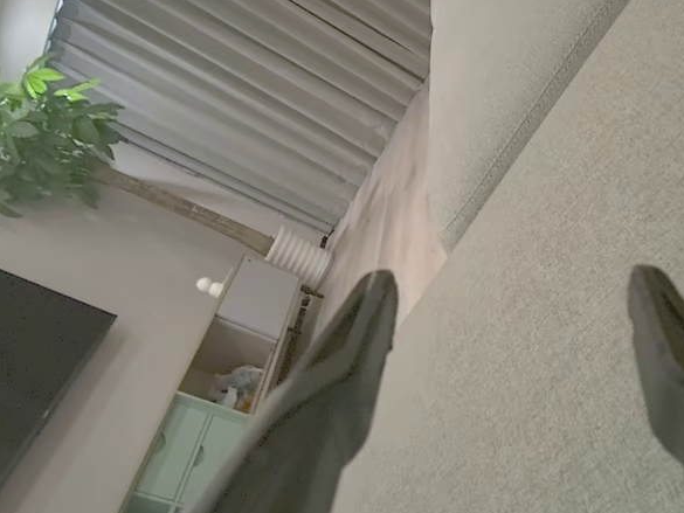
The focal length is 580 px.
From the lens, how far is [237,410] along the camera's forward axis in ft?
9.360

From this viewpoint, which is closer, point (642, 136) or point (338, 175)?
point (642, 136)

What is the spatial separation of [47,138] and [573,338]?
138.53 inches

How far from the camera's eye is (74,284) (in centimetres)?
327.8

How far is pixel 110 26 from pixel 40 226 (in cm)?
132.9

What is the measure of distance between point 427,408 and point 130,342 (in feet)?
9.856

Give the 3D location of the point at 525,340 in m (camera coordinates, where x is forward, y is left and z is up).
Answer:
(0.270, -0.087, -0.041)

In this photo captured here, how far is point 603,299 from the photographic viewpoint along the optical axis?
22.3 centimetres

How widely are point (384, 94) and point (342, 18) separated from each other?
519 mm

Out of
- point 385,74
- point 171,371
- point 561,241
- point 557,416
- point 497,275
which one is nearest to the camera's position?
point 557,416

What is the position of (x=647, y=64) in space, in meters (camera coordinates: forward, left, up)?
(0.277, -0.160, 0.104)

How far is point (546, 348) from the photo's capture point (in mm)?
248

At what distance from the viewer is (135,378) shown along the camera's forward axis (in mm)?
3029

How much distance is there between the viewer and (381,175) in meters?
3.481

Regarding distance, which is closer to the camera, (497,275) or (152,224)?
(497,275)

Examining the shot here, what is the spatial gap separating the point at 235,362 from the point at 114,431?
1.936 ft

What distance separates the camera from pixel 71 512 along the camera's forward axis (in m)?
2.500

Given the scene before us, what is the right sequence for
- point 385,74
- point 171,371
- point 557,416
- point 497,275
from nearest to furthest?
point 557,416, point 497,275, point 171,371, point 385,74

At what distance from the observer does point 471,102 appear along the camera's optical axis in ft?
2.271

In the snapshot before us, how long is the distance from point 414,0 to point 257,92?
1181mm

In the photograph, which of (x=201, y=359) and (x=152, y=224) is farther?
(x=152, y=224)

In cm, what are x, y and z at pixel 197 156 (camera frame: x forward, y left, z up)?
(430.0, 94.5, 68.7)

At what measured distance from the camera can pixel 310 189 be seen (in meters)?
4.284
